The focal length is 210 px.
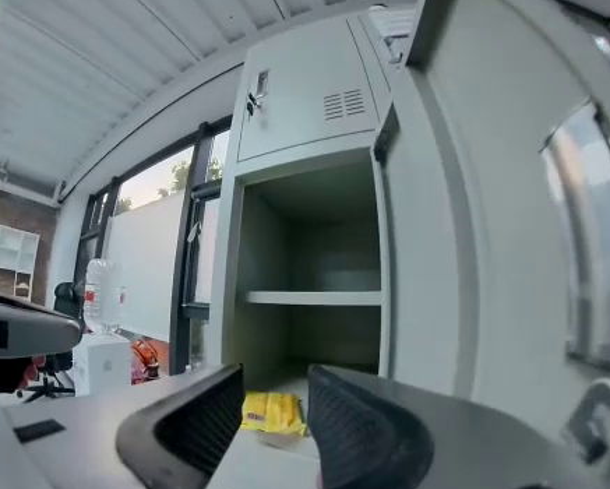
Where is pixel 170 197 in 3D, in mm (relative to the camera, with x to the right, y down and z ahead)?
(-1136, -417, 1572)

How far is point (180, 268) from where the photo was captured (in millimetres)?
1238

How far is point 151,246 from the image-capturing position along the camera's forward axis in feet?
5.03

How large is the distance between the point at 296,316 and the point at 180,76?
6.604 ft

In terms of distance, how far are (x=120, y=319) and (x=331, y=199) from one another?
4.425 ft

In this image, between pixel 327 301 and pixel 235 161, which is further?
pixel 235 161

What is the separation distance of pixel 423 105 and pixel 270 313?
19.35 inches

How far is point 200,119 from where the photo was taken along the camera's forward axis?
1.56 meters

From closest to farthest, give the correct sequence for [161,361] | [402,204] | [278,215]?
1. [402,204]
2. [278,215]
3. [161,361]

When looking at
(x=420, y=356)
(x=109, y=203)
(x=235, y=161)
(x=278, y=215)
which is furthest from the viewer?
(x=109, y=203)

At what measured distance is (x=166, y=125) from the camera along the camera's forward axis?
1542 mm

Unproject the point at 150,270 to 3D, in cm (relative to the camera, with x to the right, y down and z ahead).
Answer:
(-129.6, 20.8, 148.0)

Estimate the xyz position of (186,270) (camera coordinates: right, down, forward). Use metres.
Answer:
(-0.785, 0.168, 1.256)

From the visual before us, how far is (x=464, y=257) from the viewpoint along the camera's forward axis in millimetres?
118

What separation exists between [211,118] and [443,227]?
1.99 m

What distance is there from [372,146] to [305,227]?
1.521ft

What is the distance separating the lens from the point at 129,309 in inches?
59.05

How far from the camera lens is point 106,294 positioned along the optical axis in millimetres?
882

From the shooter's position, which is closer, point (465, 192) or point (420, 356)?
point (465, 192)

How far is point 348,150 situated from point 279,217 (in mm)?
328

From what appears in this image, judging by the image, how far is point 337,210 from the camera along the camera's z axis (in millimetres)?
581

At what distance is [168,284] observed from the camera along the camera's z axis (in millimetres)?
1371
